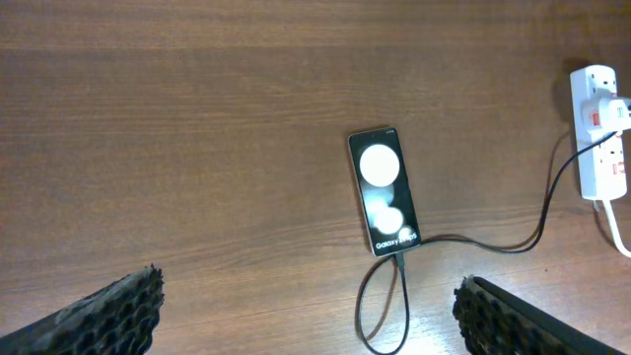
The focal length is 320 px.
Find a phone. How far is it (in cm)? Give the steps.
Position in the image: (373, 144)
Edge pixels: (371, 130), (397, 251)
Span in the image = √((397 − 371)² + (251 − 130)²) = 124 px
Real span ≈ 16.6 cm
Depth = focal length × real span ÷ span in the image = 320 × 16.6 ÷ 124 = 42.8 cm
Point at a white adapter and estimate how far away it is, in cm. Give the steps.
Position in the image: (601, 108)
Edge pixels: (598, 66), (612, 235)
Span in the image = √((612 − 598)² + (235 − 66)²) = 170 px
Real span ≈ 26.5 cm
Depth = focal length × real span ÷ span in the image = 320 × 26.5 ÷ 170 = 49.9 cm
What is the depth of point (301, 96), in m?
0.420
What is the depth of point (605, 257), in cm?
51.1
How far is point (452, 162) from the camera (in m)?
0.460
